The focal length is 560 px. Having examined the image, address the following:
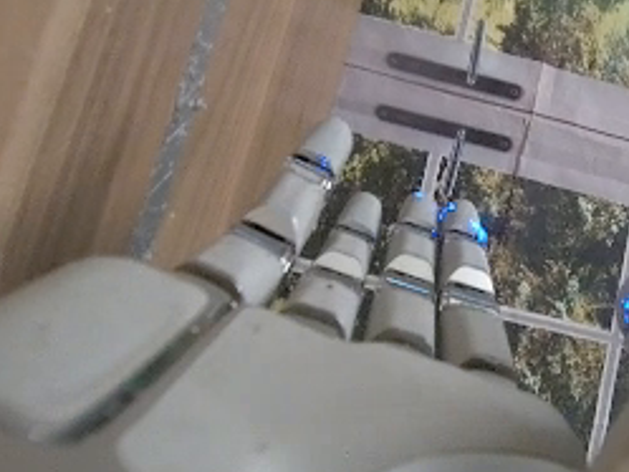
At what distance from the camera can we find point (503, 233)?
49.3cm

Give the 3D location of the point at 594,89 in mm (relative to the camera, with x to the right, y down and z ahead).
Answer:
(259, -128, 477)

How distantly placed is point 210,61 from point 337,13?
21.4 cm

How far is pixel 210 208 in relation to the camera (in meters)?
0.324

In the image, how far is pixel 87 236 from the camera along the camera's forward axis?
22.6 cm

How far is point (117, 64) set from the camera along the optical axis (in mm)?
213

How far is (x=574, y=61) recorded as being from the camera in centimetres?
48.2

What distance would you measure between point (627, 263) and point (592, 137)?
11.5cm

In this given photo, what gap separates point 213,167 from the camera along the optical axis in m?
0.311

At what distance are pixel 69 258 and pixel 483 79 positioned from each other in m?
0.387

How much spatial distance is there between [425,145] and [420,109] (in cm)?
3.1

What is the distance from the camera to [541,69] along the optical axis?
487 millimetres

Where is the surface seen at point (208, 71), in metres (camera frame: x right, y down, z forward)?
(-0.043, -0.069, 0.276)

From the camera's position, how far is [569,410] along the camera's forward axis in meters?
0.480

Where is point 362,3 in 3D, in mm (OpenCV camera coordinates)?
(47, -200, 527)

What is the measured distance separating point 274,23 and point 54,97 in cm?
16.8

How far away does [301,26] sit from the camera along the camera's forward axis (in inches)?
15.04

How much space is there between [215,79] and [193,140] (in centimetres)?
2.8
